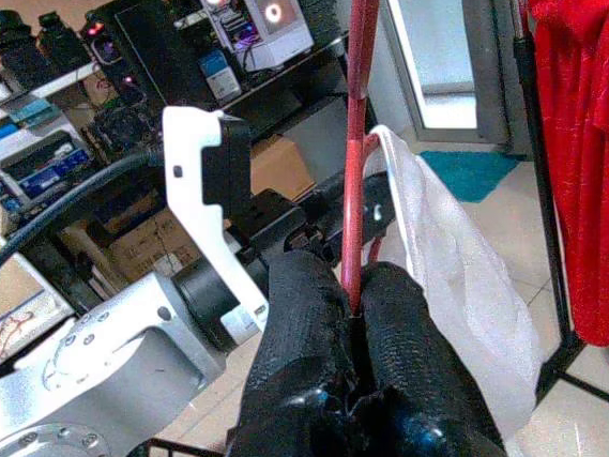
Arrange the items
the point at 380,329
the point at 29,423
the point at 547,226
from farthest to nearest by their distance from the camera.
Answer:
the point at 547,226 → the point at 29,423 → the point at 380,329

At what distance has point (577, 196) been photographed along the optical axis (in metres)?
0.67

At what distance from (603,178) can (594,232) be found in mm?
98

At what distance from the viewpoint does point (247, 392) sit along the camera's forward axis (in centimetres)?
6.3

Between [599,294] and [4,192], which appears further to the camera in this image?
[4,192]

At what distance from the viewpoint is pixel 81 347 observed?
0.19m

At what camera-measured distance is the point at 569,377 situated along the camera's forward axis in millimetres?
897

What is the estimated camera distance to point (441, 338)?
70mm

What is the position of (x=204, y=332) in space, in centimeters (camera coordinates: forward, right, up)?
(20.2, -4.7, -4.9)

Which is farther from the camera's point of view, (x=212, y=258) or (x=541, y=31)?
(x=541, y=31)

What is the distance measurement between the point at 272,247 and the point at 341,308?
0.12 m

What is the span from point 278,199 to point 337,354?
0.14 m

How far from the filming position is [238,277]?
18.0 cm

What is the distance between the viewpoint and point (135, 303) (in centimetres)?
19.0

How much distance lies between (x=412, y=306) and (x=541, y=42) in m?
0.68

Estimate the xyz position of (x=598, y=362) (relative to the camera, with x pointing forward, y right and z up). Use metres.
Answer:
(0.905, 0.626, -0.285)

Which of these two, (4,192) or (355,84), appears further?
(4,192)

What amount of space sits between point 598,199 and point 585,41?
0.23 meters

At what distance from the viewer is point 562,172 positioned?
700mm

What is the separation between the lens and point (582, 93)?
1.851ft

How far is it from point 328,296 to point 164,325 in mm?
134

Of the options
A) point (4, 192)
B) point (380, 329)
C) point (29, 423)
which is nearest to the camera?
point (380, 329)

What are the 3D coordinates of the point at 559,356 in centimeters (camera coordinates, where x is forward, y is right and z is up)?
(92.2, 55.2, -27.8)
